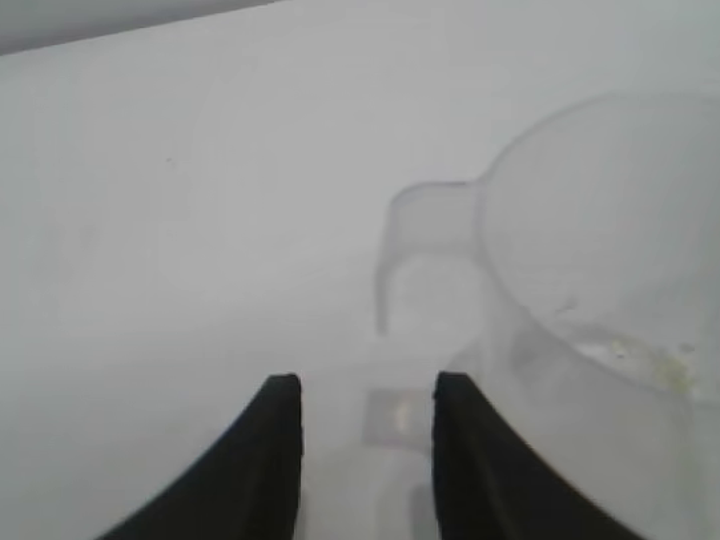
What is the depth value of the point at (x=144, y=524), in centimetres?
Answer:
7.5 centimetres
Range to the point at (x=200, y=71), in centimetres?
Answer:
29.7 centimetres
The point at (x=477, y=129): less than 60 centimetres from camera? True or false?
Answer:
true
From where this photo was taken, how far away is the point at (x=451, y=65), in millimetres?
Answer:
285 millimetres
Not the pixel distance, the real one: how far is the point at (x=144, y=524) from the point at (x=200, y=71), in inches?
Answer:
10.0 inches
